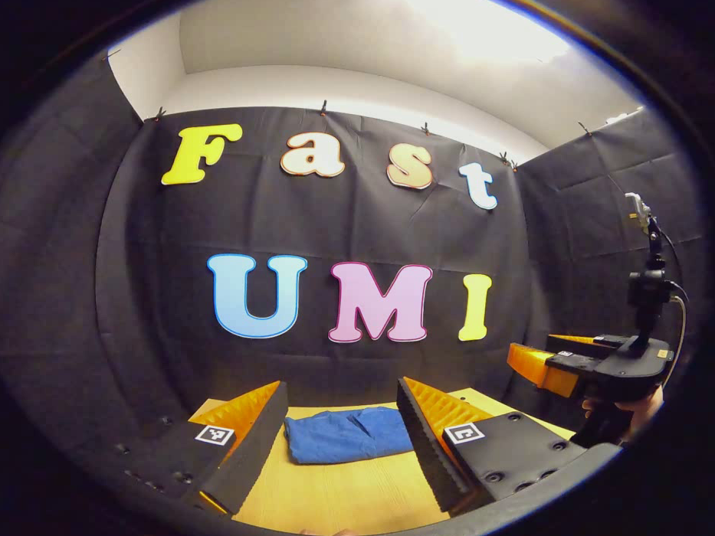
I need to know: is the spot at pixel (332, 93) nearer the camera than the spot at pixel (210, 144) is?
No.
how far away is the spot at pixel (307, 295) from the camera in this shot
Depth: 74.8 cm.
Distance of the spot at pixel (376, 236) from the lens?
I'd estimate 81.4 cm.
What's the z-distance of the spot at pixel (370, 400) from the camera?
Around 76.5 cm.
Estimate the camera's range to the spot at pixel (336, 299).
76.6 cm or so.
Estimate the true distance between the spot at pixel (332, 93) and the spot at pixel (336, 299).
Around 108.8 cm.
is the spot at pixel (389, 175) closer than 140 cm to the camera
Yes.
